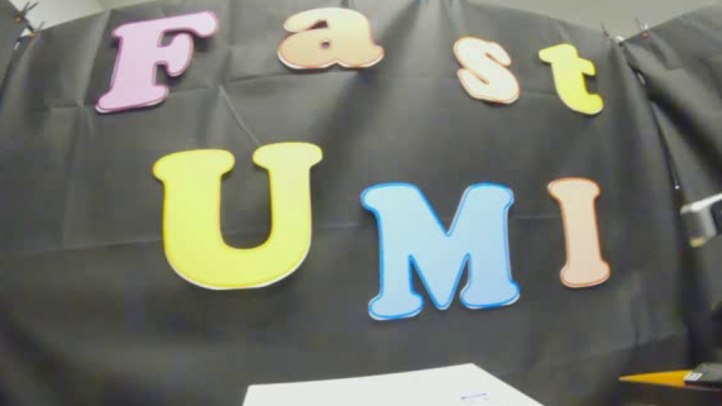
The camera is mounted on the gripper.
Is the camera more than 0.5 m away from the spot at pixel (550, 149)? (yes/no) Yes.
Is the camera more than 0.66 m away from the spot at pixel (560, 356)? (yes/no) Yes.
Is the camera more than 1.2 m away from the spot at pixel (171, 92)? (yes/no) No.
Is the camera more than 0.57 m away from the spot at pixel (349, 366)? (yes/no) Yes.
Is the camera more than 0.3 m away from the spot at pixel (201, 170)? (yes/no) Yes.
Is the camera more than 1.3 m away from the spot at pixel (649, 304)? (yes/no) No.
